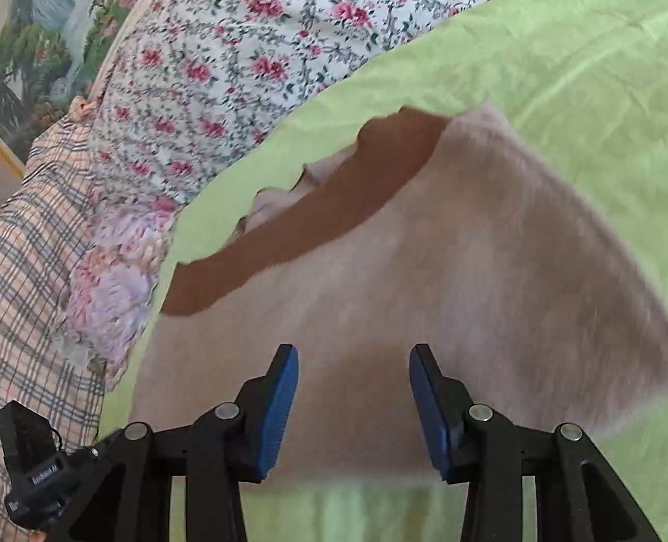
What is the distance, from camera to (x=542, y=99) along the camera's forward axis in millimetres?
178

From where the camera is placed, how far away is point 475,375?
12.0cm

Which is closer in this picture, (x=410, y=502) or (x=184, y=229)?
(x=410, y=502)

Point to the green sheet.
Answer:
[613, 87]

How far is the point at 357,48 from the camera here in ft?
1.135

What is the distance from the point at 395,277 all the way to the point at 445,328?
0.045 metres

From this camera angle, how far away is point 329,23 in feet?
1.062

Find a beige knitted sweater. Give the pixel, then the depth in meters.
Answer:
[458, 282], 0.147 meters

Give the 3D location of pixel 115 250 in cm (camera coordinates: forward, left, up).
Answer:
(56.8, 47.4, 4.4)

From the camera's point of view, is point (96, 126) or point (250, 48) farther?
point (96, 126)

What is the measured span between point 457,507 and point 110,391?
64.3 cm

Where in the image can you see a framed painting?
(47, 10)

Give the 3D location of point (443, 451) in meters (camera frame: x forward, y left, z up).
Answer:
(0.067, -0.027, -0.046)

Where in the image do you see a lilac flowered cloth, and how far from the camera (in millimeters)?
[109, 292], 539 millimeters

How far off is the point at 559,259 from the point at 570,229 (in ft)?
0.050

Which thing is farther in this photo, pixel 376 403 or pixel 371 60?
pixel 371 60

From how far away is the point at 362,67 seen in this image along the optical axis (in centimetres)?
35.0

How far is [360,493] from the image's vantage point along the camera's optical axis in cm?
13.3

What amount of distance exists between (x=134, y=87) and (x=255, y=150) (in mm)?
274

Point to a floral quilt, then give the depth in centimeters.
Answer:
(253,35), 34.2 centimeters

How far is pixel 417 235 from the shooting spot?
180 millimetres

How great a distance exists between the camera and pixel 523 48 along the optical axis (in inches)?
8.04

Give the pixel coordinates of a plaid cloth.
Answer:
[6, 266]
